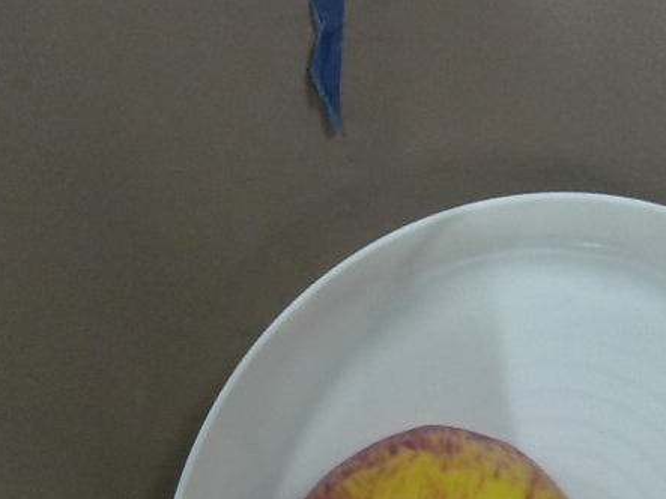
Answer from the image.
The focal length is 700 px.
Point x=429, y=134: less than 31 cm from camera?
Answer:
Yes.
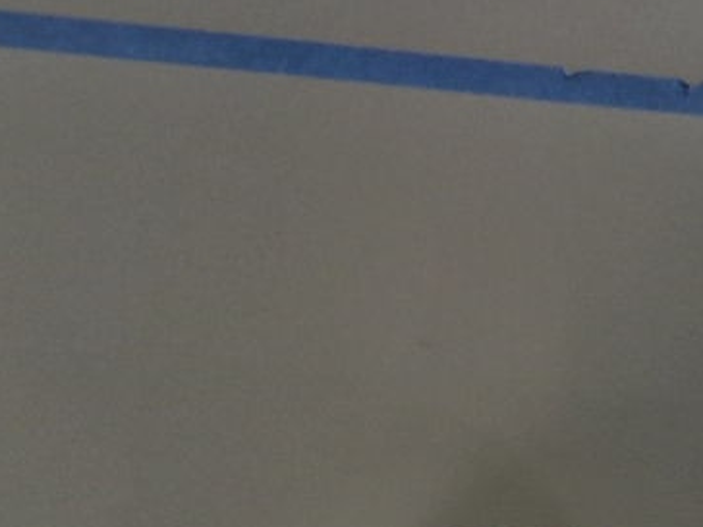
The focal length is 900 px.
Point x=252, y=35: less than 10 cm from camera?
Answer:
No.
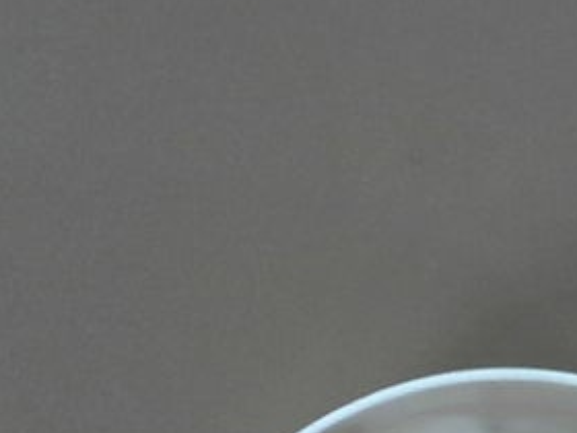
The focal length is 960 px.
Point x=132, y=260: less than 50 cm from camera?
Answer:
Yes.
